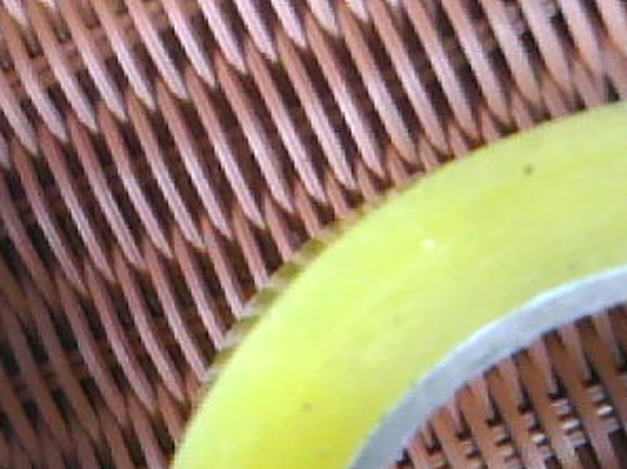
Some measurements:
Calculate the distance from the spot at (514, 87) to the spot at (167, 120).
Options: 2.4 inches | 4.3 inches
2.4 inches
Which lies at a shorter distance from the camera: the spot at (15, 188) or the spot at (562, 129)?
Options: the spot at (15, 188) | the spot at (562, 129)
the spot at (562, 129)
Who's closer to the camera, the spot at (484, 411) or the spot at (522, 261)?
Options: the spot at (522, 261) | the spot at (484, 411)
the spot at (522, 261)
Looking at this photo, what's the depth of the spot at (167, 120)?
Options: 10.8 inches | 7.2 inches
7.2 inches
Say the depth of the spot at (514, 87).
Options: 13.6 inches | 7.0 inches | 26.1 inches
7.0 inches
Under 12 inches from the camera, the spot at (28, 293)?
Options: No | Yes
Yes
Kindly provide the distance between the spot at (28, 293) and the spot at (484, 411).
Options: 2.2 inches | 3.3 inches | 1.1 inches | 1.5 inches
3.3 inches
